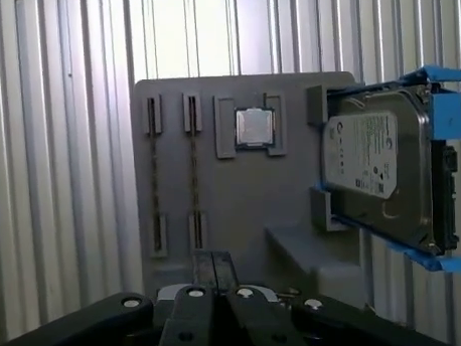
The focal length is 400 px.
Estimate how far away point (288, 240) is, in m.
0.33
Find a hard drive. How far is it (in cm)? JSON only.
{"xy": [389, 160], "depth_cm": 26.0}
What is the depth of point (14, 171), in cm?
37.1
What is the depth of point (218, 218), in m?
0.37
